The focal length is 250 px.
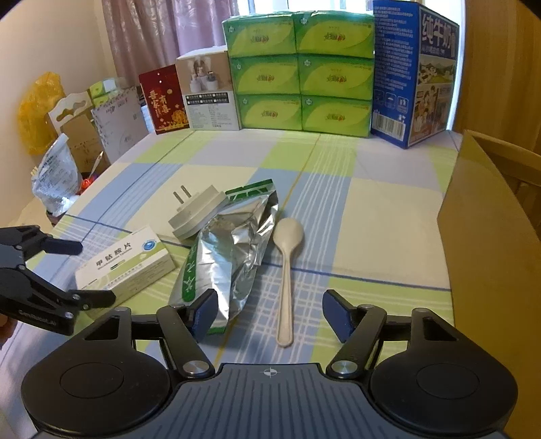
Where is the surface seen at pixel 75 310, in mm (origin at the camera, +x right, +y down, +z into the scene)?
(-159, 63, 157)

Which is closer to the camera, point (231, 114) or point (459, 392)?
point (459, 392)

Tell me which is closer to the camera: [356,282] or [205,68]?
[356,282]

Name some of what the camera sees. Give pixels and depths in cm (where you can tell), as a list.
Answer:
- checked cloth [372, 189]: 33.2 cm
- foil bag [230, 250]: 23.5 cm
- spoon [287, 263]: 24.6 cm
- blue carton [411, 74]: 30.6 cm
- brown cardboard box [490, 236]
- grey plug [196, 216]: 25.4 cm

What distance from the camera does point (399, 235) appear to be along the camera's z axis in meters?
0.269

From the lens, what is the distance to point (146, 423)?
0.036 m

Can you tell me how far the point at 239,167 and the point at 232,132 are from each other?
15.3 cm

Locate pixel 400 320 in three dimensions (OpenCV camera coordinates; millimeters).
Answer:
(50, 33, 83)

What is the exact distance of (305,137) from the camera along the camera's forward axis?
0.456m

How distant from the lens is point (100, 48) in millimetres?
1227

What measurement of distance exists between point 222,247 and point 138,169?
336mm

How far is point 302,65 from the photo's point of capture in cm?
37.2

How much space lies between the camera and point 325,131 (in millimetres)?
458

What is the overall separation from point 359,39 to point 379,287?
376 mm

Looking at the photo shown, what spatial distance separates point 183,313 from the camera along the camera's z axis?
0.314ft

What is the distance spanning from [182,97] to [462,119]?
66.5 centimetres

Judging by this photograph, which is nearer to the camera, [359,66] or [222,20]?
[359,66]

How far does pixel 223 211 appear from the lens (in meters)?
0.258
